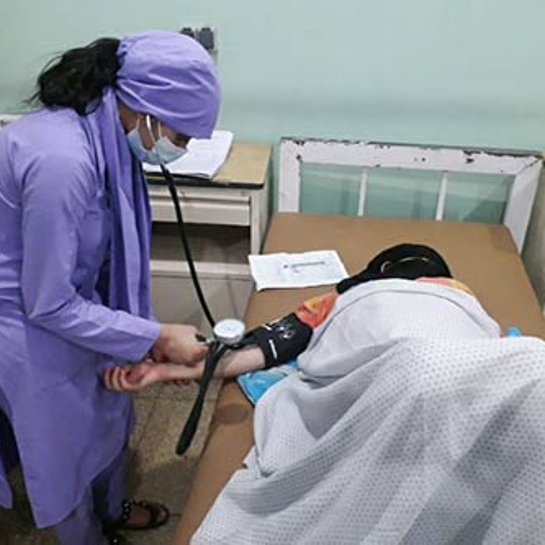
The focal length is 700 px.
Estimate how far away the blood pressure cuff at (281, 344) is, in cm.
143.6
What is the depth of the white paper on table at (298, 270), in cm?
181.2
